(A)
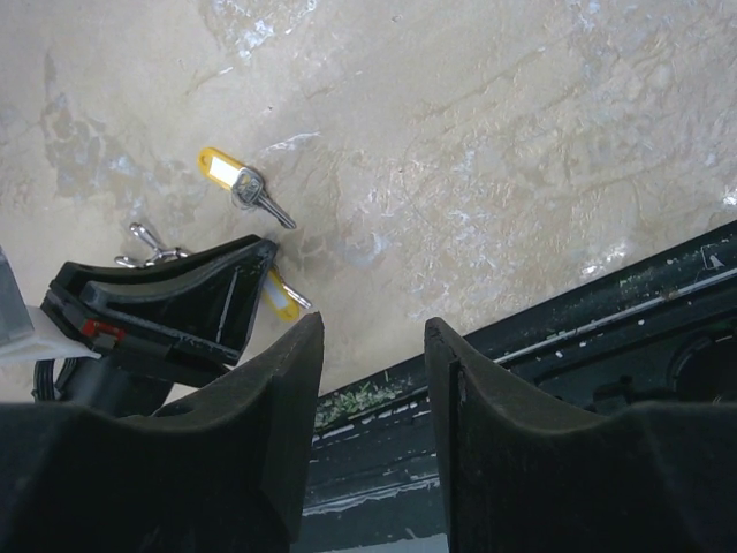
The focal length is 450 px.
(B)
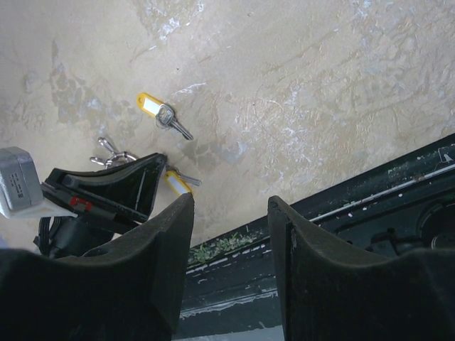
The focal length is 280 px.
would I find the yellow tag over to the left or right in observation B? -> left
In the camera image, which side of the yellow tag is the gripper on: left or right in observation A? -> right
